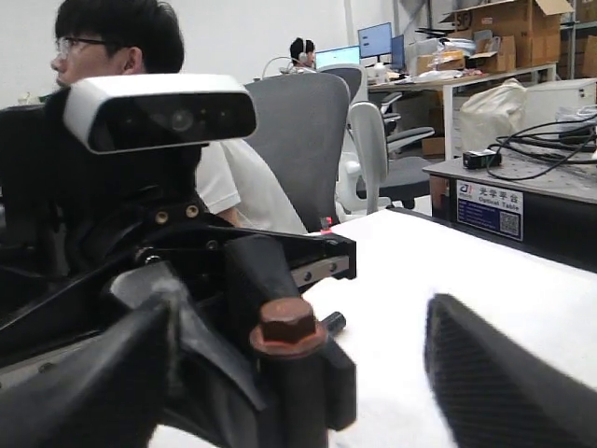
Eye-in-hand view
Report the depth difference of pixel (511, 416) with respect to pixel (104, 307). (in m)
-0.07
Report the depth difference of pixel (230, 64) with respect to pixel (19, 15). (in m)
0.63
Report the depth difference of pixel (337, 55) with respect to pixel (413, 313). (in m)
4.05
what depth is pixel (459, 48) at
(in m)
3.31
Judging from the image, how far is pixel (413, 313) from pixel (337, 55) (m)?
4.35
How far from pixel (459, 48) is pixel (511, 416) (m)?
3.60
